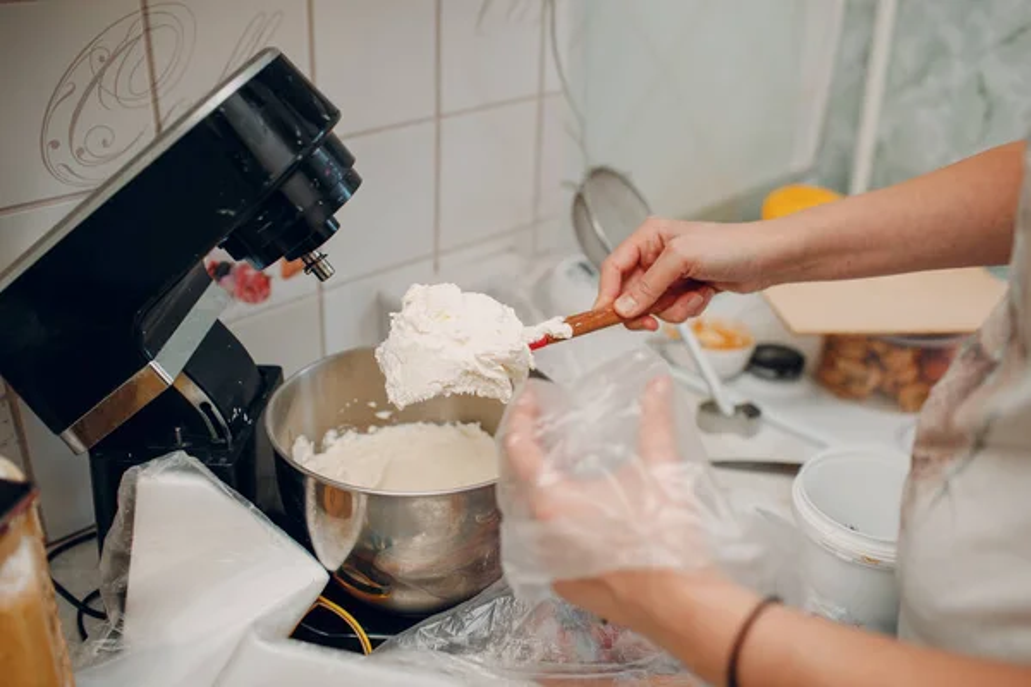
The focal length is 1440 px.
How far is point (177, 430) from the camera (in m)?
1.216
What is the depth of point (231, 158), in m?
1.077
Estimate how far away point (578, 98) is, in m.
1.702
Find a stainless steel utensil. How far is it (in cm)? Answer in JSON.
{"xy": [378, 521], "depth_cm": 117.3}
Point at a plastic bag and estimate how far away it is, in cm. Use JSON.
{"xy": [616, 485], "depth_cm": 101.9}
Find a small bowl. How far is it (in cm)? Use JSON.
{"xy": [715, 354], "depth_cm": 165.4}
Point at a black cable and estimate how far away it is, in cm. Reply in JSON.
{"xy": [342, 634], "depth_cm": 123.6}
